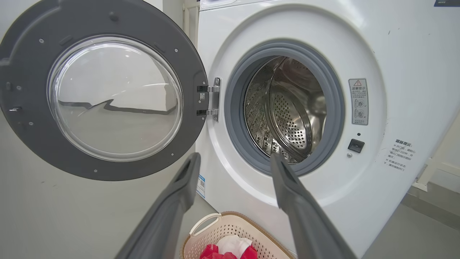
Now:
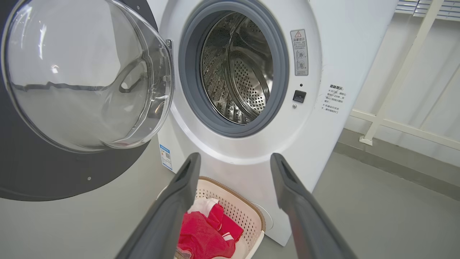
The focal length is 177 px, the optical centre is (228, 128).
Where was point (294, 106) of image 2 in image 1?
[348, 155]
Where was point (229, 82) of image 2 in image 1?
[268, 115]
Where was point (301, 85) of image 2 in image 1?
[358, 134]
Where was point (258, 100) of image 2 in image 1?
[297, 134]
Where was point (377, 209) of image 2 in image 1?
out of view
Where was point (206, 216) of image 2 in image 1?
[238, 258]
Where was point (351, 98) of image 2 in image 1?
[422, 157]
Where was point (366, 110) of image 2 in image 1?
hidden
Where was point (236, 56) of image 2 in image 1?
[277, 90]
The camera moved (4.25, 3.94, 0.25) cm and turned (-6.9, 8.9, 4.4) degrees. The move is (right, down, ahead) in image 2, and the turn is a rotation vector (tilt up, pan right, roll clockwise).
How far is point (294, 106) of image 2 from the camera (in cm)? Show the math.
In image 1: (348, 155)
Lens distortion: small
Corrected for the turn = (348, 155) rotated by (6.9, -8.9, -4.4) degrees = (311, 125)
Parallax in y = 125 − 106 = 19 px
Pixels from centre = 125 − 128 = -3 px
Depth = (focal length × move down − pixels from centre × move ahead) ÷ parallax = (177 × 3.94 − (-3) × 0.25) ÷ 19 = (697.38 − (-0.75)) ÷ 19 = 698.13 ÷ 19 = 36.7 cm
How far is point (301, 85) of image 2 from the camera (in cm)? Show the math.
In image 1: (358, 134)
Lens distortion: small
Corrected for the turn = (358, 134) rotated by (6.9, -8.9, -4.4) degrees = (320, 105)
Parallax in y = 105 − 85 = 20 px
Pixels from centre = 105 − 128 = -23 px
Depth = (focal length × move down − pixels from centre × move ahead) ÷ parallax = (177 × 3.94 − (-23) × 0.25) ÷ 20 = (697.38 − (-5.75)) ÷ 20 = 703.13 ÷ 20 = 35.2 cm
